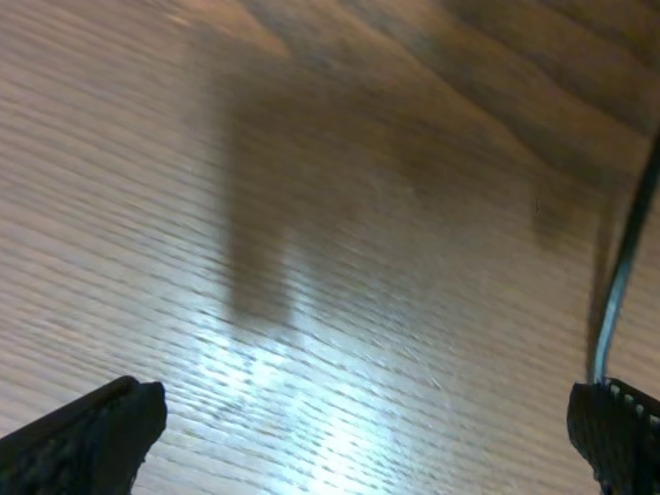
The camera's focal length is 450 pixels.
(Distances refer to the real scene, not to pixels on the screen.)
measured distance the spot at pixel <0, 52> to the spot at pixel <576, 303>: 18.1 centimeters
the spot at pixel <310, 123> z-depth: 12.8 centimeters
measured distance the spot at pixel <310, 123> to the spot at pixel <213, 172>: 3.1 centimeters
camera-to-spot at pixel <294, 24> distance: 12.3 centimeters
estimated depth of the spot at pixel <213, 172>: 13.3 centimeters
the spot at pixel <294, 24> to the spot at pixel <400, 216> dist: 6.1 centimeters
